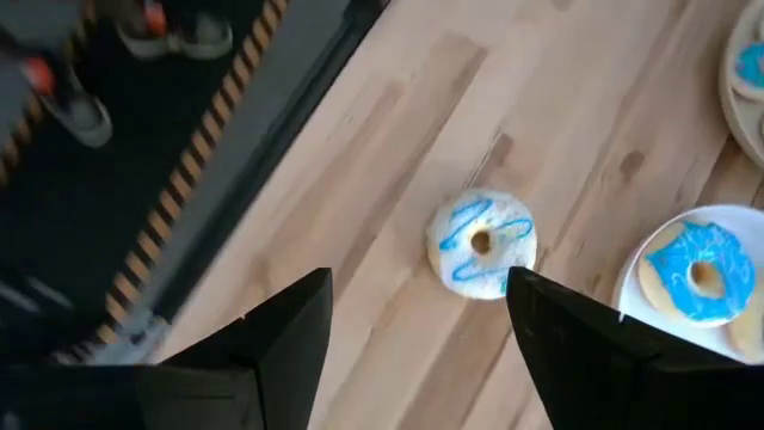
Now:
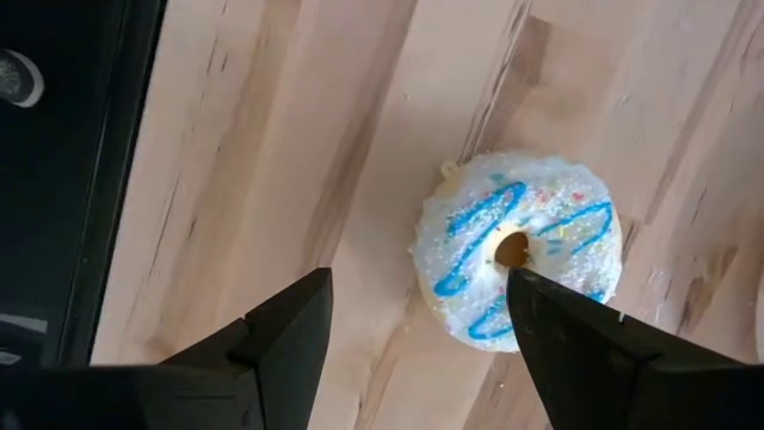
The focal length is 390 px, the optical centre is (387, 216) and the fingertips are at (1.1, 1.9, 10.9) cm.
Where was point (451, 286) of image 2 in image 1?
[448, 244]
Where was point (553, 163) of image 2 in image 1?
[506, 195]
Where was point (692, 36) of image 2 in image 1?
[579, 161]
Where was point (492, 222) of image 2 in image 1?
[473, 216]
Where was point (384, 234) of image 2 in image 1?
[413, 221]
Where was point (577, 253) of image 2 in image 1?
[513, 242]
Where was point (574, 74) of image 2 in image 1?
[521, 165]
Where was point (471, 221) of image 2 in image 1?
[463, 213]
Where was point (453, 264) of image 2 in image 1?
[451, 233]
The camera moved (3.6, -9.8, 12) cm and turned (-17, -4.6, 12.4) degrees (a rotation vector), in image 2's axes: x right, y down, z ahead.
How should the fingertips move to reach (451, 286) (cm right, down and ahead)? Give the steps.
Same point in image 1: (448, 244)
Lens distortion: small
Corrected for the turn = (448, 244) rotated by (17, 4.6, -12.4) degrees = (475, 109)
Shift in y = 109 - 286 = -177 px
Pixels from centre = 109 - 216 = -107 px
Depth = (focal length * move down - pixels from centre * move ahead) / shift = (390 * (-9.8) - (-107) * 12) / (-177) = (-3822 - (-1284)) / (-177) = -2538 / (-177) = 14.3 cm
Right of the camera = (x - centre x) * depth / focal length = (451 - 387) * 14.3 / 390 = 2.3 cm
Down from the camera = (y - centre y) * depth / focal length = (286 - 216) * 14.3 / 390 = 2.6 cm
Offset = (right, down, depth) - fingertips = (2.3, 2.6, 14.3) - (1.1, 1.9, 10.9) = (1.2, 0.7, 3.4) cm
Between the fingers? no
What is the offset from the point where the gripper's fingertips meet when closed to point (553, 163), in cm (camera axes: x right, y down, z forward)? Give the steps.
Same point in image 1: (506, 195)
Lens distortion: small
Corrected for the turn = (506, 195) rotated by (17, 4.6, -12.4) degrees = (530, 39)
Shift in y = 39 - 163 = -124 px
Pixels from centre = 39 - 216 = -177 px
Depth = (focal length * move down - pixels from centre * move ahead) / shift = (390 * (-9.8) - (-177) * 12) / (-124) = (-3822 - (-2124)) / (-124) = -1698 / (-124) = 13.7 cm
Right of the camera = (x - centre x) * depth / focal length = (553 - 387) * 13.7 / 390 = 5.8 cm
Down from the camera = (y - centre y) * depth / focal length = (163 - 216) * 13.7 / 390 = -1.9 cm
Offset = (right, down, depth) - fingertips = (5.8, -1.9, 13.7) - (1.1, 1.9, 10.9) = (4.7, -3.8, 2.8) cm
Between the fingers? no
